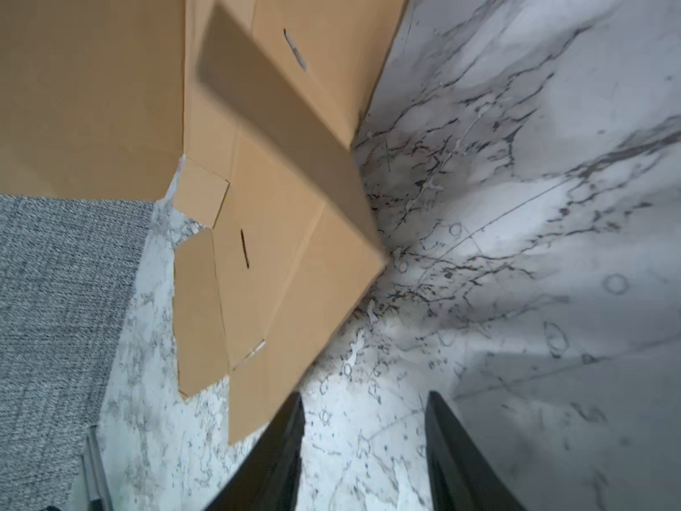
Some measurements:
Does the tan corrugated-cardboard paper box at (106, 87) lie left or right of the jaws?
Looks like left.
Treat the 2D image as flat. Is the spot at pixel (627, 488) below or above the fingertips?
In the 2D image, the spot at pixel (627, 488) is below the fingertips.
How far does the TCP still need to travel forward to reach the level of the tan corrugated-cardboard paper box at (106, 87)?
16.3 centimeters along the approach axis.
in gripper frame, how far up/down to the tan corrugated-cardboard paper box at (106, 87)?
It's 9.2 centimeters up.
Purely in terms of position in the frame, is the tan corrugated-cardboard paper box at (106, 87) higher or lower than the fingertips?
The tan corrugated-cardboard paper box at (106, 87) is higher in the frame.
